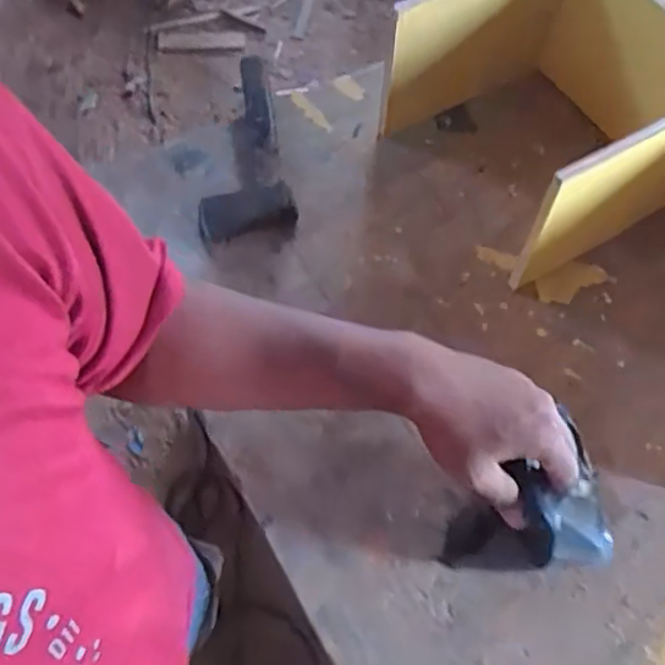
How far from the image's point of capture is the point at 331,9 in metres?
2.658

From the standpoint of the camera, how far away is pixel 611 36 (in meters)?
1.017

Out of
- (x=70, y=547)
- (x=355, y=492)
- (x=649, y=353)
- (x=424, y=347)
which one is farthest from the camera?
(x=649, y=353)

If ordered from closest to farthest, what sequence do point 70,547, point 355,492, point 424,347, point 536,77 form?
1. point 70,547
2. point 424,347
3. point 355,492
4. point 536,77

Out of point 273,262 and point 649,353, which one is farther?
point 273,262

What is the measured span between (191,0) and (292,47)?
51.0 cm

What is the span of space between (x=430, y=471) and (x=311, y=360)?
308 millimetres

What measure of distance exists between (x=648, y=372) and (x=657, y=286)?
122 mm

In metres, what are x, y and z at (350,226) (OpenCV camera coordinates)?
(0.024, -0.142, 0.926)

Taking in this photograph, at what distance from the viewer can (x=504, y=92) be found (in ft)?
3.459

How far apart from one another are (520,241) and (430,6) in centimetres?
47.4

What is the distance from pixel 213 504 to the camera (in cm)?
155.5

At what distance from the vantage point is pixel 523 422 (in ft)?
1.559

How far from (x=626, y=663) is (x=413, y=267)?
0.498m

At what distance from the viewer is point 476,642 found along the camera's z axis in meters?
0.664

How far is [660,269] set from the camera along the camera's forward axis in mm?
899

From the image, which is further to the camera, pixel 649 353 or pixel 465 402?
pixel 649 353

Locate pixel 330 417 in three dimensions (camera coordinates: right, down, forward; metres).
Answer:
(-0.002, 0.095, 0.772)

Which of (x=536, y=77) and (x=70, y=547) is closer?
(x=70, y=547)

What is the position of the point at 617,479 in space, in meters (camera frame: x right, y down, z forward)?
(0.308, 0.159, 0.747)

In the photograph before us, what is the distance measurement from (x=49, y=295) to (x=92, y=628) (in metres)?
0.169

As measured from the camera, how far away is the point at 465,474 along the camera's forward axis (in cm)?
48.3

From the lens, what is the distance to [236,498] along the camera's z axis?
1549 mm
